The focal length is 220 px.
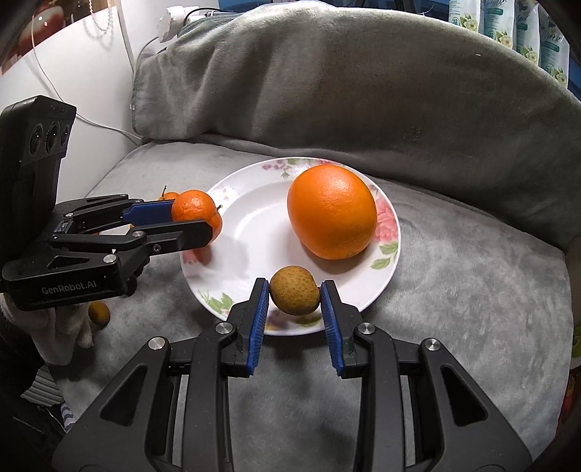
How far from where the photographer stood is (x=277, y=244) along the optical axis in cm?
19.3

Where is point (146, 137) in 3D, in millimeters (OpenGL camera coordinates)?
(-320, 201, -385)

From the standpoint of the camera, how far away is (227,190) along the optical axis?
0.213 m

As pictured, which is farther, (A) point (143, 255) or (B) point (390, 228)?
(B) point (390, 228)

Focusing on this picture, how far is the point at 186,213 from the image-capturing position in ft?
0.454

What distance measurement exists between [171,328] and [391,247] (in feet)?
0.598

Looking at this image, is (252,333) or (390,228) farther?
(390,228)

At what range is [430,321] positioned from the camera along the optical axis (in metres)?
0.132

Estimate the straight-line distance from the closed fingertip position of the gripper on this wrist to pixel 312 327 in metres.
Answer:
0.025

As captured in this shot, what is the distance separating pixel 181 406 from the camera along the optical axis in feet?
0.345

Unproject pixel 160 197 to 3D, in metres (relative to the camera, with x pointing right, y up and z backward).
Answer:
(-0.149, 0.036, -0.221)

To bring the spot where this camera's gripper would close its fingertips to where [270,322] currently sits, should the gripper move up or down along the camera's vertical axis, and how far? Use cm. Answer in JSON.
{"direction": "down", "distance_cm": 2.0}

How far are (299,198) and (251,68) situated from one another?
0.192 metres

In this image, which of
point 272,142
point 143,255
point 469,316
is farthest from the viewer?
point 272,142

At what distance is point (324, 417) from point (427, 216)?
199mm

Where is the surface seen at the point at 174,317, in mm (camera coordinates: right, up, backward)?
(-97, -73, -156)

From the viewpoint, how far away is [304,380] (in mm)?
119

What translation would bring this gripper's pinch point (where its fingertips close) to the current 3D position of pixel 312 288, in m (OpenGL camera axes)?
(0.010, 0.006, 0.016)

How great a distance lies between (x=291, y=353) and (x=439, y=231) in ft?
0.566

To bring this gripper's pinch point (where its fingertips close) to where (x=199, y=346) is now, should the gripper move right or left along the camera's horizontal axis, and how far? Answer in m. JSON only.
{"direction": "left", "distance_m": 0.033}

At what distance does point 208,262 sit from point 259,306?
0.091 metres

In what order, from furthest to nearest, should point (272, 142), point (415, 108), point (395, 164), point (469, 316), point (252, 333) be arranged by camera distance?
point (272, 142), point (395, 164), point (415, 108), point (469, 316), point (252, 333)

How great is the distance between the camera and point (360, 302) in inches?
4.96

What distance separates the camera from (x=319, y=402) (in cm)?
10.8

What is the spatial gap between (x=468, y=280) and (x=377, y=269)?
0.096 m

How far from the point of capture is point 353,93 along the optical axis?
0.189m

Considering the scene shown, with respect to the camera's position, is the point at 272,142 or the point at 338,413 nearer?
the point at 338,413
